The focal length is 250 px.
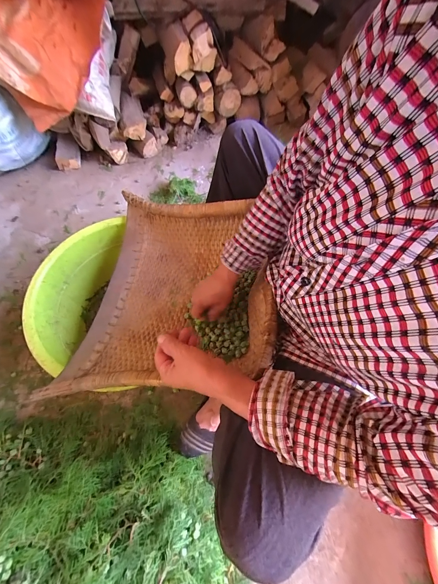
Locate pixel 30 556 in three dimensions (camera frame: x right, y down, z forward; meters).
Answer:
(-0.346, 0.484, 0.452)

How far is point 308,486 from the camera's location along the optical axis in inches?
10.96

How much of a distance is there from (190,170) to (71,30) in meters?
0.55

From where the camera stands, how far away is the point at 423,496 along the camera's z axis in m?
0.20

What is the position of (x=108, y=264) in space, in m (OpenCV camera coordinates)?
(-0.339, -0.083, 0.757)

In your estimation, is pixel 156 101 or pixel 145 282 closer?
pixel 145 282

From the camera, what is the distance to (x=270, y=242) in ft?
1.35

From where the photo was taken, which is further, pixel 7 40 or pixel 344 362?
pixel 7 40

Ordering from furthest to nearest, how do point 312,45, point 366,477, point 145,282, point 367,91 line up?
point 312,45 → point 145,282 → point 366,477 → point 367,91

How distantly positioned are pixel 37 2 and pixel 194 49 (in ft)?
1.49

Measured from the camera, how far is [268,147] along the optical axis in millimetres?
491

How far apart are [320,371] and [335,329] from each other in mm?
119

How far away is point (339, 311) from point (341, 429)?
5.03 inches

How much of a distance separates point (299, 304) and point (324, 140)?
7.45 inches

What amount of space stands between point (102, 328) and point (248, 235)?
40.3 centimetres

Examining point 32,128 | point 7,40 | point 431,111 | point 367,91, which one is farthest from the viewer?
point 32,128

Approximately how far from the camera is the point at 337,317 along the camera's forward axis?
0.890 feet

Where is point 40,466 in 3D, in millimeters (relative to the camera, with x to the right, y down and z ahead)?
(-404, 394, 559)

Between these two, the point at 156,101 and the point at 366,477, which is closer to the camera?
the point at 366,477

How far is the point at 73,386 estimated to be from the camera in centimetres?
45.0

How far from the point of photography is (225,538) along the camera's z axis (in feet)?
0.83

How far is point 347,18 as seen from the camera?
107.3cm

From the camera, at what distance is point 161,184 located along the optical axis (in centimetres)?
103.1
